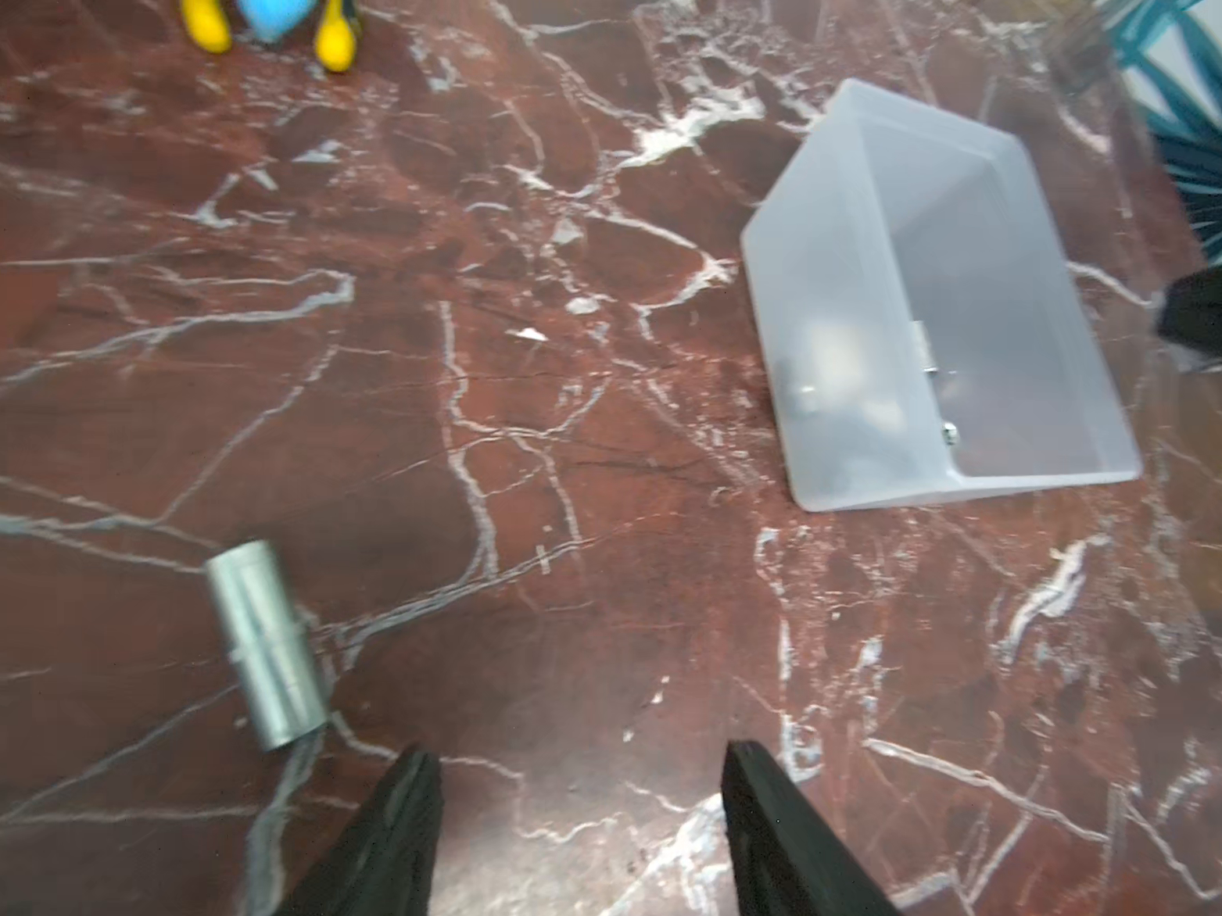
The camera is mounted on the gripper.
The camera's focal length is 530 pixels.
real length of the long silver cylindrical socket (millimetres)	48
